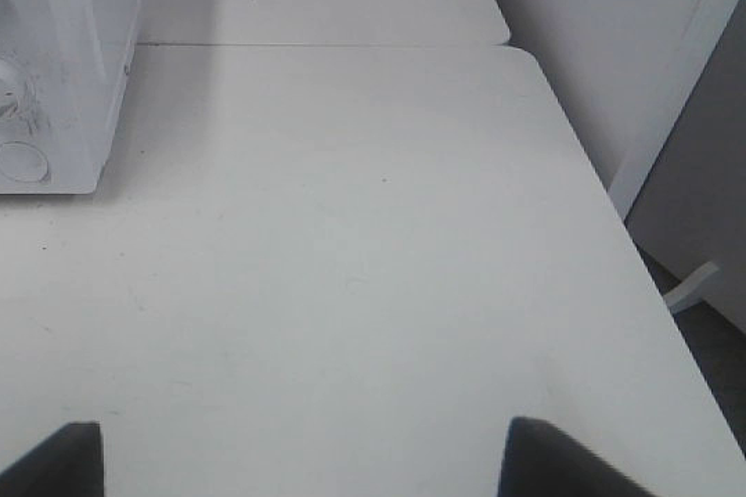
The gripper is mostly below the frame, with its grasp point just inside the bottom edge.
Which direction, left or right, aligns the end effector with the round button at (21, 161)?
left
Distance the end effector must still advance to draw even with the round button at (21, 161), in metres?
0.392 m
